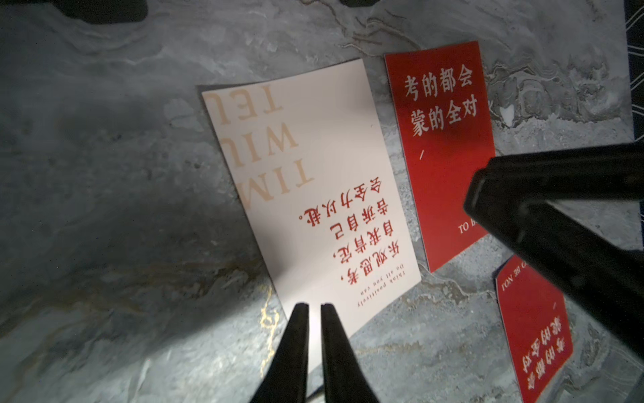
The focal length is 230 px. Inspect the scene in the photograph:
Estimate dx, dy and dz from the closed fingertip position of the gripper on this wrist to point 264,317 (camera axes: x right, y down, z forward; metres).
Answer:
(-0.028, 0.011, 0.021)

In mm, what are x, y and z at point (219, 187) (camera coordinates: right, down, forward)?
(-47, -2, 108)

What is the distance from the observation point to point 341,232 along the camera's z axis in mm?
134

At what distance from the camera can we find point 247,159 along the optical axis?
113 millimetres

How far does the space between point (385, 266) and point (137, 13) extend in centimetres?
17.2

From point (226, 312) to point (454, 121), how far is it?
7.60 inches

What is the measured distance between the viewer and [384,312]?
5.81 inches

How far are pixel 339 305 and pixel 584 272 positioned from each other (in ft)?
0.340

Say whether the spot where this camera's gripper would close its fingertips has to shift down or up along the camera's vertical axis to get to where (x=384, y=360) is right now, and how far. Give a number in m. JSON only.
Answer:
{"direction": "down", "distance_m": 0.054}

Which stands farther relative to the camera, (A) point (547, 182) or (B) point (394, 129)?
(B) point (394, 129)

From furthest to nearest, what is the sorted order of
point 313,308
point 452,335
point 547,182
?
1. point 452,335
2. point 313,308
3. point 547,182

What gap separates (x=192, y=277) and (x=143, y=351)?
3.3cm

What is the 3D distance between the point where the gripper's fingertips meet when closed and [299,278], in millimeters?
31

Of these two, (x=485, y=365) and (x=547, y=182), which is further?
(x=485, y=365)

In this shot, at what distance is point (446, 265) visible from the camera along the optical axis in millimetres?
170

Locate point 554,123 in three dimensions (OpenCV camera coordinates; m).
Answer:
(0.247, -0.065, 0.233)

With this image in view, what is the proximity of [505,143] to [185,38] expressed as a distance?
0.815 ft

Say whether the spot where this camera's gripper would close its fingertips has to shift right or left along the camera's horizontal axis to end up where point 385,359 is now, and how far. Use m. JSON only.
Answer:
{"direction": "right", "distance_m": 0.045}

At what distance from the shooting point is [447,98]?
0.553 ft

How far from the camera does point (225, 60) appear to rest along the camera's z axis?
0.355 ft

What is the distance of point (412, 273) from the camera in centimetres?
15.6

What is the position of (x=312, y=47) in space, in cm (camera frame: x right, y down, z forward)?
(-0.3, -7.5, 12.6)

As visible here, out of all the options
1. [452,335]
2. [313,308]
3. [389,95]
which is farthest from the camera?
[452,335]

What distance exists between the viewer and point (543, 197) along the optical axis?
64 millimetres

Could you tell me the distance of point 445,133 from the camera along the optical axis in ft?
0.551

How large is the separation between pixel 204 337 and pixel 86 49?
0.124 metres
